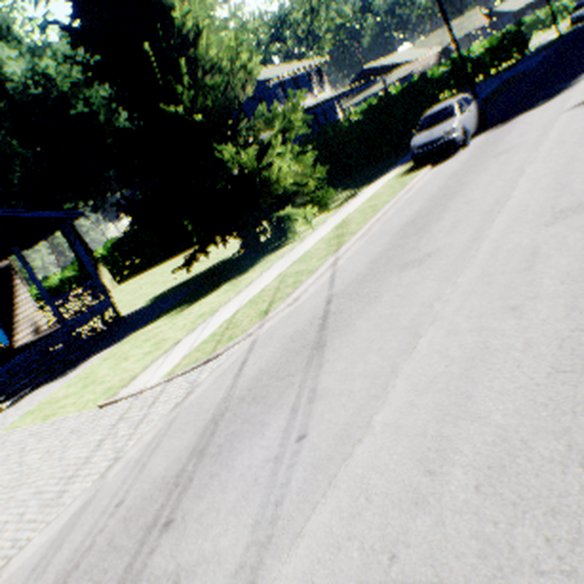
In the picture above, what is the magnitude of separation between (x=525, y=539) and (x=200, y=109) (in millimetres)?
20053

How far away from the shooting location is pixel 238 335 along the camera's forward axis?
41.6ft

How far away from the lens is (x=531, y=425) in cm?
520

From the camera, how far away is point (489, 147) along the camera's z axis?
20017mm

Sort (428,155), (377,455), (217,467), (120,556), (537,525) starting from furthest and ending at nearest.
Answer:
(428,155), (217,467), (120,556), (377,455), (537,525)

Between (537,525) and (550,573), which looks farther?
(537,525)

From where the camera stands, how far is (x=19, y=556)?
7.64m

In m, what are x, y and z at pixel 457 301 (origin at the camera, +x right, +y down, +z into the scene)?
(2.34, 0.18, 8.74)

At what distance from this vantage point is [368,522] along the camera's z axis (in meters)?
4.98

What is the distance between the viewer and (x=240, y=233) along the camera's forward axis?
79.1 feet

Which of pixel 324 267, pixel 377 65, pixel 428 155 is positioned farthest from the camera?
pixel 377 65

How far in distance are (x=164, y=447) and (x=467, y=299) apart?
4.88 meters

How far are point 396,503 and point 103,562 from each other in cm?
352

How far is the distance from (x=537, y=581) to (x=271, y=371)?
21.0 feet

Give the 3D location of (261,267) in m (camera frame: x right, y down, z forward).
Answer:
(-1.03, -0.73, 20.26)

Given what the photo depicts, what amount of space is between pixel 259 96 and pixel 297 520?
4862 cm

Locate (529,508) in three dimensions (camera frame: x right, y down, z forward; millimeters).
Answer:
(1695, 1564, 4275)

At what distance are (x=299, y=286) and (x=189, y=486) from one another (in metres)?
7.57

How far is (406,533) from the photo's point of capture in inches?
182

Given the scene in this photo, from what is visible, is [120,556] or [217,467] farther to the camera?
[217,467]

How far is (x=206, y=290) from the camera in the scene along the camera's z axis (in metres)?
21.6

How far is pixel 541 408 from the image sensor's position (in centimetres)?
537

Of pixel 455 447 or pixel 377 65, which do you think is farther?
pixel 377 65
